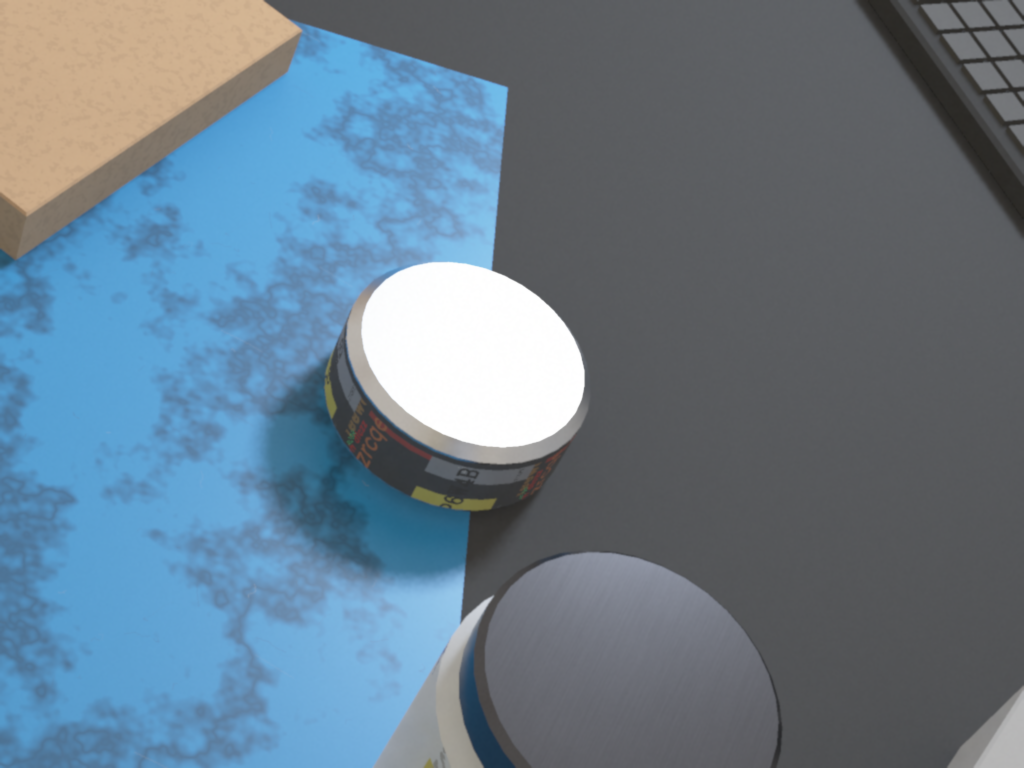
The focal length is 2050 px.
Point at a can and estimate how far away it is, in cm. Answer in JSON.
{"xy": [456, 386], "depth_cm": 66.0}
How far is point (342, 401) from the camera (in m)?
0.665
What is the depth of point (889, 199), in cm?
85.8
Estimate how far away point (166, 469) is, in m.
0.645
